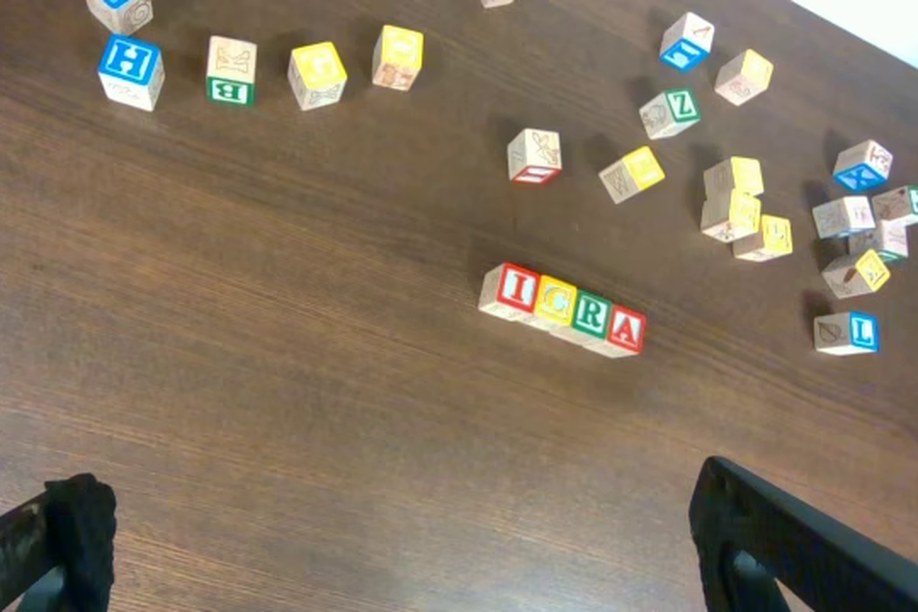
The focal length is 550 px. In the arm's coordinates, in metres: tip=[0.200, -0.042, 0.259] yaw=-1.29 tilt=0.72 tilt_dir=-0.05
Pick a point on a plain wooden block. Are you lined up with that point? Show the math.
Plain wooden block: pixel (534, 162)
Spot straight below the gripper: (266, 447)
Error right in the image ≈ 0.183 m
Error up in the image ≈ 0.208 m
Image right, in the arm's axes = (cos(yaw), sin(yaw)) = (cos(-1.29), sin(-1.29)) = (0.277, -0.961)
Image up, in the arm's axes = (-sin(yaw), cos(yaw)) = (0.961, 0.277)
Move = error right × image right + error up × image up = 0.183 × (0.277, -0.961) + 0.208 × (0.961, 0.277) = (0.251, -0.118) m
New position = tip + move = (0.200, -0.042) + (0.251, -0.118) = (0.451, -0.160) m
Distance to move = √(0.251² + (-0.118)²) = 0.277 m
Lined up (within 0.02 m)? 0.277 ≥ 0.02, so no
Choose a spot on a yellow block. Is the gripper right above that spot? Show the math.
Yellow block: pixel (320, 65)
Spot straight below the gripper: (266, 447)
Error right in the image ≈ 0.019 m
Error up in the image ≈ 0.256 m
Image right, in the arm's axes = (cos(yaw), sin(yaw)) = (cos(-1.29), sin(-1.29)) = (0.277, -0.961)
Image up, in the arm's axes = (-sin(yaw), cos(yaw)) = (0.961, 0.277)
Move = error right × image right + error up × image up = 0.019 × (0.277, -0.961) + 0.256 × (0.961, 0.277) = (0.251, 0.053) m
New position = tip + move = (0.200, -0.042) + (0.251, 0.053) = (0.451, 0.011) m
Distance to move = √(0.251² + 0.053²) = 0.257 m
Lined up (within 0.02 m)? 0.257 ≥ 0.02, so no
